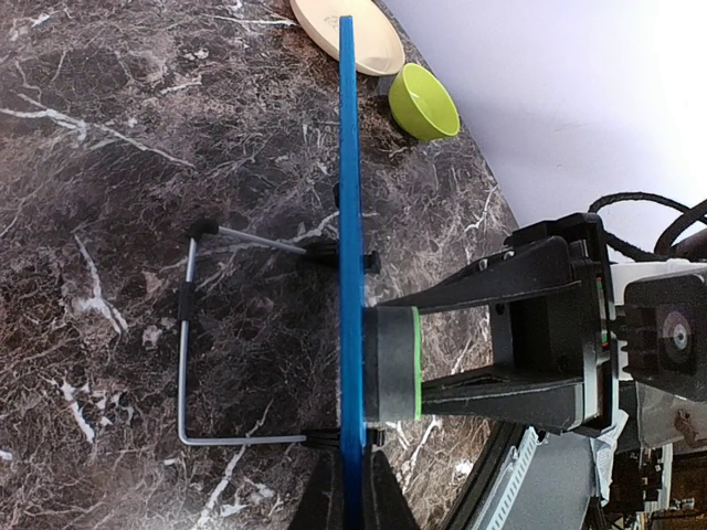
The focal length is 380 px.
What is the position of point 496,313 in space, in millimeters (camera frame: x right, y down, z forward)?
(80, 24, 187)

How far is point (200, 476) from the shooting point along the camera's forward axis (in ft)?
0.70

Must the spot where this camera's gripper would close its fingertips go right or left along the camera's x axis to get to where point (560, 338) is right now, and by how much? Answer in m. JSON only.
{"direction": "right", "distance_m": 0.091}

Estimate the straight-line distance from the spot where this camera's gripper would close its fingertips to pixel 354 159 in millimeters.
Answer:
92

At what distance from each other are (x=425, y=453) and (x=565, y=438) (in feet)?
1.44

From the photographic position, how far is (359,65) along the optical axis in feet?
1.41

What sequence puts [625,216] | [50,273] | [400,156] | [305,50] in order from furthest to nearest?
[625,216]
[400,156]
[305,50]
[50,273]

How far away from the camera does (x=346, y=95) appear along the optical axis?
128 millimetres

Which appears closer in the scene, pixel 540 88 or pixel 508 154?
pixel 540 88

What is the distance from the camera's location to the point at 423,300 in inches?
5.36

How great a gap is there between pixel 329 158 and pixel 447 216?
7.71 inches

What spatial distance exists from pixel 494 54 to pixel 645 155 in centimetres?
33.4

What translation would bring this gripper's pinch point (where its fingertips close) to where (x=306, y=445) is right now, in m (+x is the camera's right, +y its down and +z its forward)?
(-0.031, 0.083, 0.176)

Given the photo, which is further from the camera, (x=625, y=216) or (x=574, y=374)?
(x=625, y=216)

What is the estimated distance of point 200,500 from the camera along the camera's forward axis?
206 millimetres

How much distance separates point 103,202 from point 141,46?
0.15 m

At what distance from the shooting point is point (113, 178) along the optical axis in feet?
0.74

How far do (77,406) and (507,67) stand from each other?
768 mm

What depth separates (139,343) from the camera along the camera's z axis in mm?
214

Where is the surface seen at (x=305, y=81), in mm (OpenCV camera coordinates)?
(-42, -204, 381)

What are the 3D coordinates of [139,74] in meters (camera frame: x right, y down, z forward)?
(-0.169, -0.159, 0.255)

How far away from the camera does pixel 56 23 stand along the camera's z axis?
20.8cm

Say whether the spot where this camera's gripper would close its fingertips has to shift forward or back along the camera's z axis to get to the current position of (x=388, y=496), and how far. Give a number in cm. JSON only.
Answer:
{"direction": "back", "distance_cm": 2.5}

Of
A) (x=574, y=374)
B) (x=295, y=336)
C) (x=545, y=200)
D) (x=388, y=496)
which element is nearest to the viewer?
(x=388, y=496)

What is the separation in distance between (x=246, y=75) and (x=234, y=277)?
0.20 m

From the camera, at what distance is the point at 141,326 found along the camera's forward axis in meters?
0.22

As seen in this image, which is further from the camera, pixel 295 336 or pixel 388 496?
pixel 295 336
